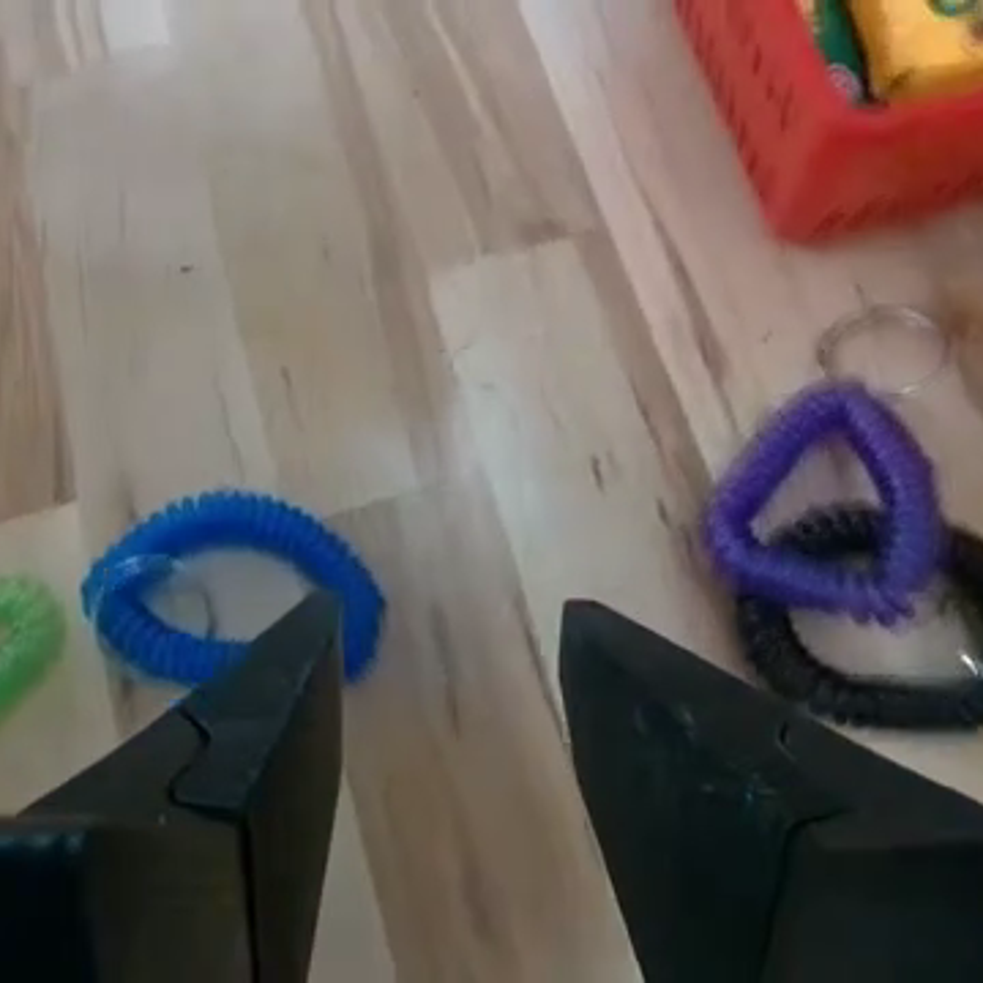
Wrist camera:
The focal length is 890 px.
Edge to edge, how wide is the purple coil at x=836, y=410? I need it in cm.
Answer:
about 4.0 cm
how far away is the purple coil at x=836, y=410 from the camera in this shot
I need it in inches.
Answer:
about 7.0 in
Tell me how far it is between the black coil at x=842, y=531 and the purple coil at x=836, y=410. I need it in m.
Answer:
about 0.025 m
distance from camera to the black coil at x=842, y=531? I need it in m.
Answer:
about 0.171 m
